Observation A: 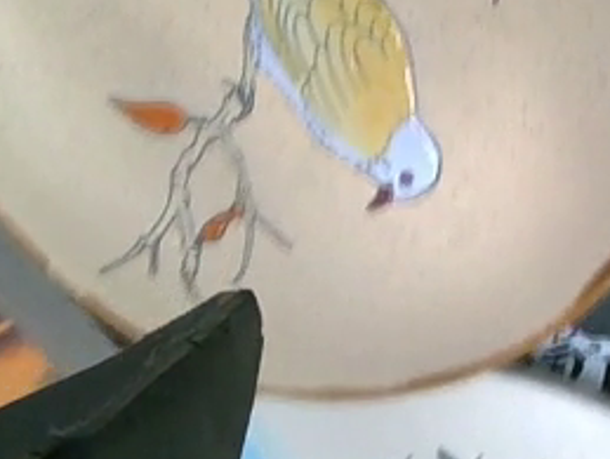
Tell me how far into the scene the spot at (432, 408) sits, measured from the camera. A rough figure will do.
27 cm.

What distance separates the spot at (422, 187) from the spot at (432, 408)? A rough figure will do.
7 cm.

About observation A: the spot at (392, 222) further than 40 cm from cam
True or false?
False.

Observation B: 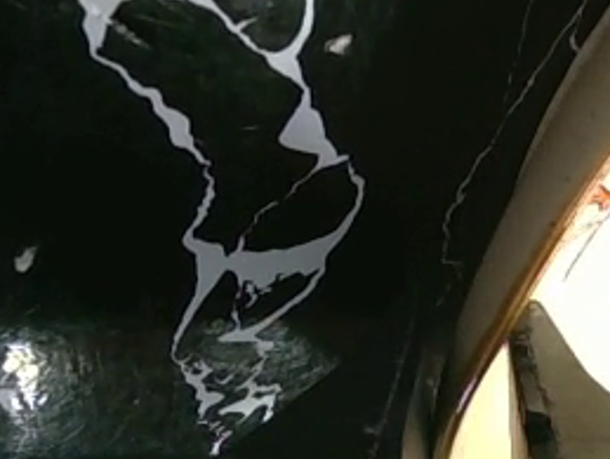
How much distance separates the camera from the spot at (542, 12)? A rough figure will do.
12 cm.

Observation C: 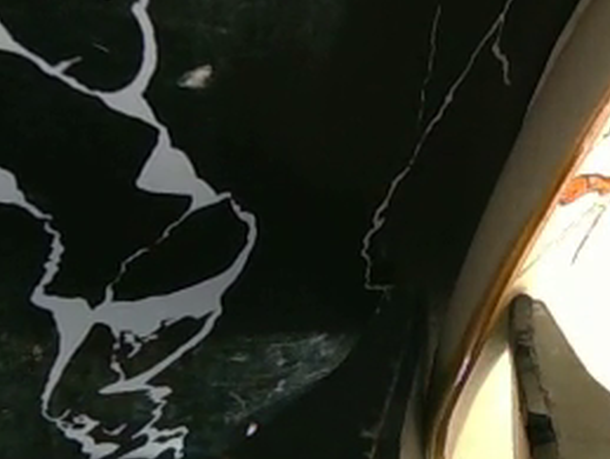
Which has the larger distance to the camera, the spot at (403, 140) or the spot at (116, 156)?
The spot at (403, 140).

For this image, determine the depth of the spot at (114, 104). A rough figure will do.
9 cm.

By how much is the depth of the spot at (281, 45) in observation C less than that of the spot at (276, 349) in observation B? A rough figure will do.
4 cm.

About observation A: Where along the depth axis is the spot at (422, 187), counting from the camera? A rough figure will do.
24 cm.

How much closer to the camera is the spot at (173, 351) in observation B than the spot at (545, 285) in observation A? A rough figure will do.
10 cm.

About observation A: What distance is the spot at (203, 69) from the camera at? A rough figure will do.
24 cm.

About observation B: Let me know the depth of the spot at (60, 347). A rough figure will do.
11 cm.

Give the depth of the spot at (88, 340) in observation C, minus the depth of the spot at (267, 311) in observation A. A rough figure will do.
-16 cm.

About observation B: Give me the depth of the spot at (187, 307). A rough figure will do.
12 cm.

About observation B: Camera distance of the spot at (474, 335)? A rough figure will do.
13 cm.

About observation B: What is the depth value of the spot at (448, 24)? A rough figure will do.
11 cm.

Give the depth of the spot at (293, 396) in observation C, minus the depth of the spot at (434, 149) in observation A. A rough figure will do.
-8 cm.

